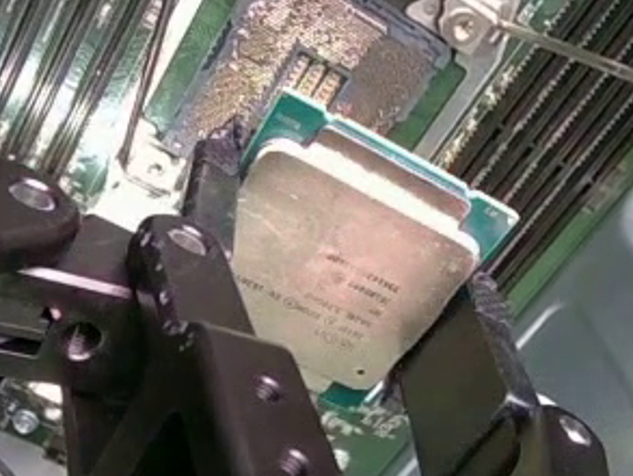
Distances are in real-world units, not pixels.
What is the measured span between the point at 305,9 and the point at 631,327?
11.2 cm

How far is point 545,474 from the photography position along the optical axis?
11.1 centimetres

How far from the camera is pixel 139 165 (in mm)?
222

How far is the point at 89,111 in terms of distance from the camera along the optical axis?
21.7 centimetres

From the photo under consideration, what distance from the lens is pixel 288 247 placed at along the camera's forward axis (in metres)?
0.146

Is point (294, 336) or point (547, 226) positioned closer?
point (294, 336)

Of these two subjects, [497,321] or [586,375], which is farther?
[586,375]

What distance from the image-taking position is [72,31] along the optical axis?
0.207 metres

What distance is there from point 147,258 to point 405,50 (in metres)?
0.124

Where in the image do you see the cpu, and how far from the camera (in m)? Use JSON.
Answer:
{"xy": [338, 241], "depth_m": 0.145}

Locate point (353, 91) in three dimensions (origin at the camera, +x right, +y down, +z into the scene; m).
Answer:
(0.009, -0.036, 0.219)

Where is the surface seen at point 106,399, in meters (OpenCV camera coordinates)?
(-0.027, 0.021, 0.110)

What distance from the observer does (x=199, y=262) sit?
0.110 metres

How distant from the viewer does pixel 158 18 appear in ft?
0.682

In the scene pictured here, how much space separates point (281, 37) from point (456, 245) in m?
0.088

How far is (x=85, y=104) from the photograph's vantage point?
216 mm

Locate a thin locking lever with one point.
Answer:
(597, 65)

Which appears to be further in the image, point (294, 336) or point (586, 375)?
point (586, 375)

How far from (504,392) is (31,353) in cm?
7.0
